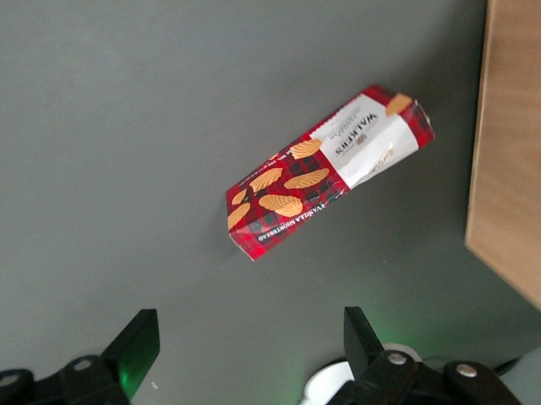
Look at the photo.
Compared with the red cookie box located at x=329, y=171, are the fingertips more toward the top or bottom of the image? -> bottom
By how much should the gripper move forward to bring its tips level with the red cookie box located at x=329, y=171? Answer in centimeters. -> 16.0
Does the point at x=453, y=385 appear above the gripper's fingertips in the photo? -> no
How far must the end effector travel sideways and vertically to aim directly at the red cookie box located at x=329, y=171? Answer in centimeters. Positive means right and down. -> 6.6, -6.0
